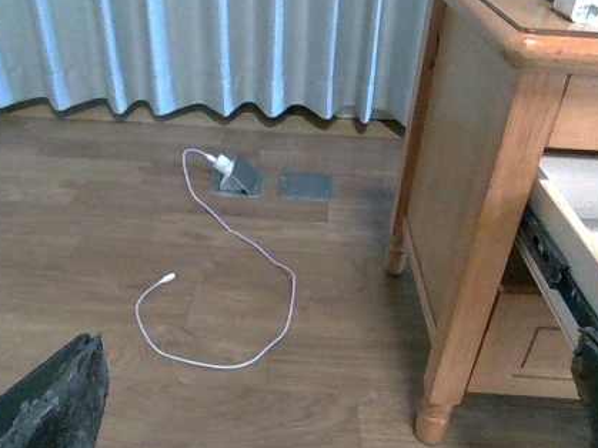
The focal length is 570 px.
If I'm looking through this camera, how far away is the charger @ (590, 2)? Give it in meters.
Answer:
0.442m
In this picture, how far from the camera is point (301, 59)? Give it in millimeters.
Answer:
1527mm
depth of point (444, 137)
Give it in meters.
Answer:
0.691m
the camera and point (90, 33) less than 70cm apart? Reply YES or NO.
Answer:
NO
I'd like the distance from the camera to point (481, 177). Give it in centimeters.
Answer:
51.6cm
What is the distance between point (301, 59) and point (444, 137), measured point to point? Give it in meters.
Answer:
0.915m
